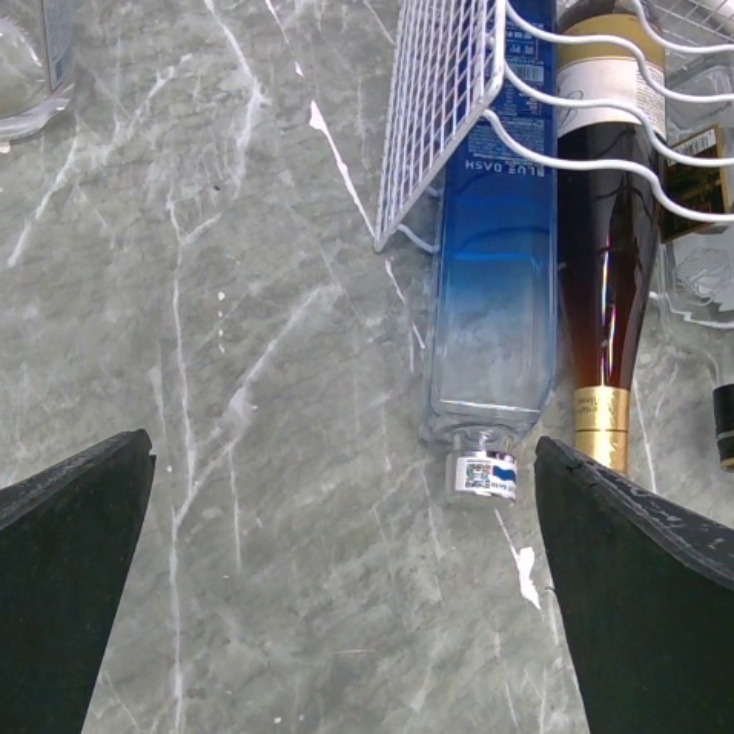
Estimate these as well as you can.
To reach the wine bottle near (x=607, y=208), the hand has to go right.
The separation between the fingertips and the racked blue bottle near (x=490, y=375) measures 0.173 m.
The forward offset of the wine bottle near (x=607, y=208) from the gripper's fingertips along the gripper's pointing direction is 0.240 m.
